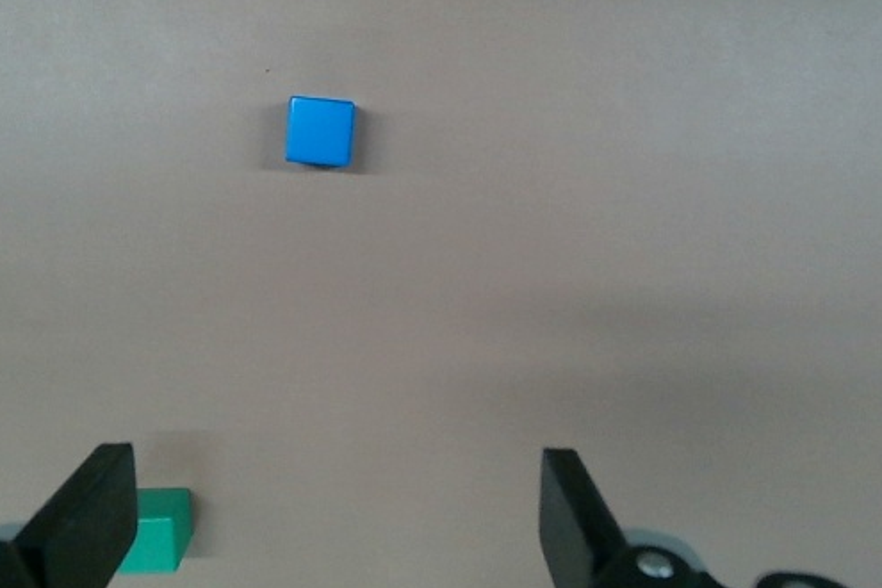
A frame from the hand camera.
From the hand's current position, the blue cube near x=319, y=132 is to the left.
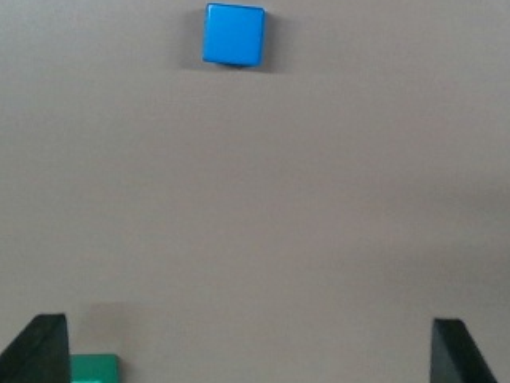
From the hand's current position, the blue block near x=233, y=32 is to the left.
